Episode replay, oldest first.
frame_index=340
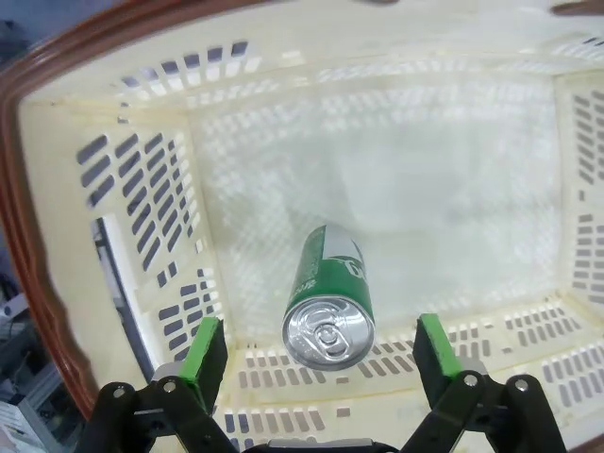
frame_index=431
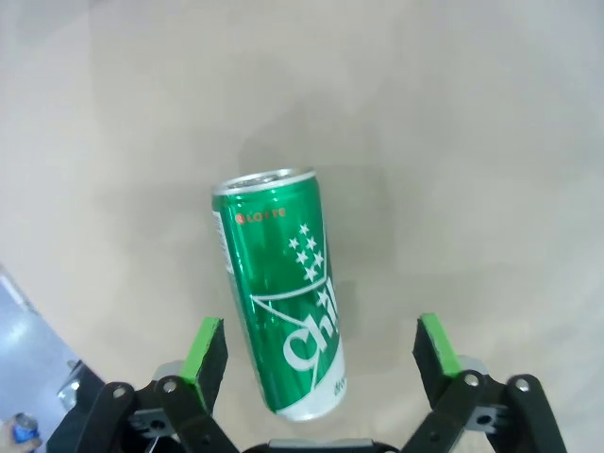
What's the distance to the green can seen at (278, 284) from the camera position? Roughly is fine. 6 in
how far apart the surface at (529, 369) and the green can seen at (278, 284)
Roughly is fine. 9 in
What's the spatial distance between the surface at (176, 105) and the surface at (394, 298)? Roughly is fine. 7 in
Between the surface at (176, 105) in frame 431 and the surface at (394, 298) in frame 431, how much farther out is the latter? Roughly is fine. 1 in
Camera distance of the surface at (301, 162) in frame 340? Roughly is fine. 11 in
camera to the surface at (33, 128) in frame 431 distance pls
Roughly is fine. 7 in
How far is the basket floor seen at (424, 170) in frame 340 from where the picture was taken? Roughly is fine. 11 in
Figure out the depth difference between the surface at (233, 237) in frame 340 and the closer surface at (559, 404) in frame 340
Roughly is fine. 5 in
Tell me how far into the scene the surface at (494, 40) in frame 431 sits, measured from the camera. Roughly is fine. 6 in
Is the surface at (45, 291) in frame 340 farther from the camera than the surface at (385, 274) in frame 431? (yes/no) no
